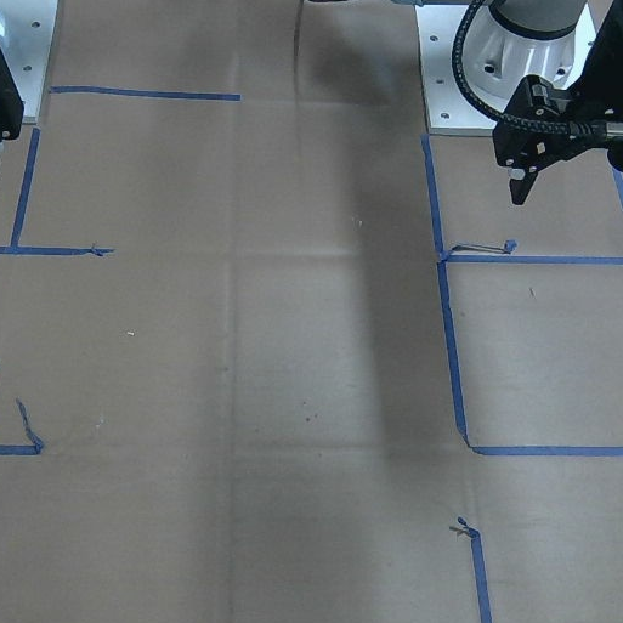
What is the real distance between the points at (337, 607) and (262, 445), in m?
0.17
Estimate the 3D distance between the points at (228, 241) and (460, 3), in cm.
38.9
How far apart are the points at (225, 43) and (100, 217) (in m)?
0.33
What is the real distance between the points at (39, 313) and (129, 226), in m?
0.15
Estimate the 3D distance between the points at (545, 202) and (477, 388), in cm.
27.7
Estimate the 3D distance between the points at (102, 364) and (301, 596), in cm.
31.8
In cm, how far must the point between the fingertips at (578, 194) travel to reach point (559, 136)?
7.7
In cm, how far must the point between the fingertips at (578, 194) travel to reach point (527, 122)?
10.9
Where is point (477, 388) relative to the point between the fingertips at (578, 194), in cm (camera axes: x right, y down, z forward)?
-1.3, 16.3, 28.3
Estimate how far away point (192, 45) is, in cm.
114.3
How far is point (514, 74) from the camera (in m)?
1.07
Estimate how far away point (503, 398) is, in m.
0.90
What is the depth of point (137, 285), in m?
0.95
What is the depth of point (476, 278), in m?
0.98
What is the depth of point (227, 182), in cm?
102.5
